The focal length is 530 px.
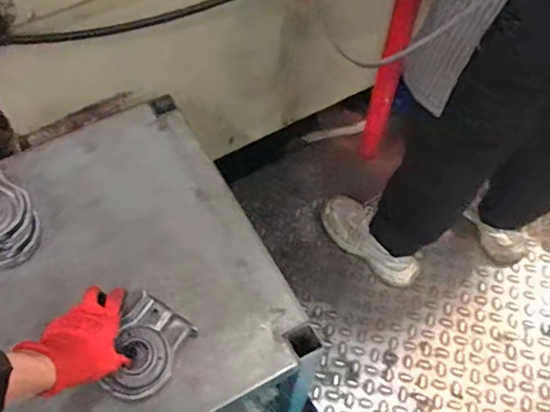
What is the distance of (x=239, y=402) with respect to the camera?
1.211 m

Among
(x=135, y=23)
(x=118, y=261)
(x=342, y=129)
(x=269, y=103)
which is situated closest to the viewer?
(x=118, y=261)

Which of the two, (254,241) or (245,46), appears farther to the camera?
(245,46)

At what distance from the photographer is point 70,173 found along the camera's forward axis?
822 millimetres

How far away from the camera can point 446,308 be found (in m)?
1.193

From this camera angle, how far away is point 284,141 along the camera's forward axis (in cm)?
137.2

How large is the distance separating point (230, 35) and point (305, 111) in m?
0.404

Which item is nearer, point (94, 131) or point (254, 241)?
point (254, 241)

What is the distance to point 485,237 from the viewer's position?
124.9 centimetres

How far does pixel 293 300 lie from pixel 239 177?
69.4 cm

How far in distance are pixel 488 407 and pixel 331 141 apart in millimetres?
696

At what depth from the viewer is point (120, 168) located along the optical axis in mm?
844

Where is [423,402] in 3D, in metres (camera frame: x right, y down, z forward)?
(0.298, 0.396, 1.091)

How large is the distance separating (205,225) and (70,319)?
0.848 ft

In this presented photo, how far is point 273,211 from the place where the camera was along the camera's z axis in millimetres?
1361

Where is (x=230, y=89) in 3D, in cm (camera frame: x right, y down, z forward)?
(-9.4, -24.4, 111.0)

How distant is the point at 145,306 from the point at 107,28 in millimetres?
432

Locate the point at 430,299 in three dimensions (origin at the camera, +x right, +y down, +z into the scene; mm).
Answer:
(343, 206, 1200)

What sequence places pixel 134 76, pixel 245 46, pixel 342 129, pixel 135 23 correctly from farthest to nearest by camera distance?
pixel 342 129, pixel 245 46, pixel 134 76, pixel 135 23

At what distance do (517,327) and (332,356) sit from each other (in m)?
0.409

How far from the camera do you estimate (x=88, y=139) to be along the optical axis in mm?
870

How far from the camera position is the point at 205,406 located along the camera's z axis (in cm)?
65.8

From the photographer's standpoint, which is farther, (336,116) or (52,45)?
(336,116)
